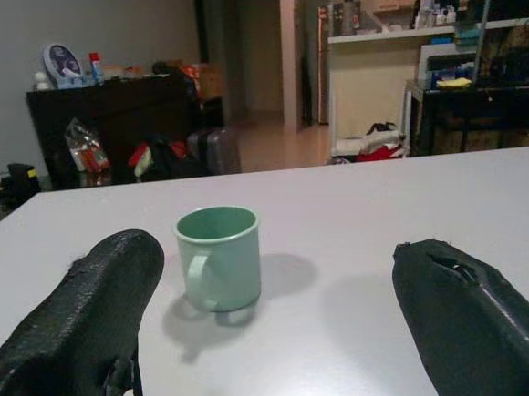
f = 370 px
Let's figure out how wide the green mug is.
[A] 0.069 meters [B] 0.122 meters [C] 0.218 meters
[A] 0.069 meters
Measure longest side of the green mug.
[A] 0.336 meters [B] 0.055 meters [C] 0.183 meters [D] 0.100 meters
[D] 0.100 meters
